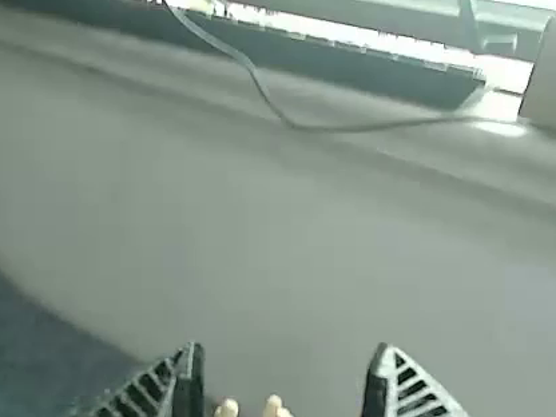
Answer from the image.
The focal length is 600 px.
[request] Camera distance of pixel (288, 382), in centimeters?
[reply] 46.2 cm
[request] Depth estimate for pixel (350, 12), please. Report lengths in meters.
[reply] 0.713 m
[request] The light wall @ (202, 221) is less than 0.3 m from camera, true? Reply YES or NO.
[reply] NO
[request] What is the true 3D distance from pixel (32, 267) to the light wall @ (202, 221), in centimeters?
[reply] 24.1 cm
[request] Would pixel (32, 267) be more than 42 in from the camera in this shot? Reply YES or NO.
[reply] NO
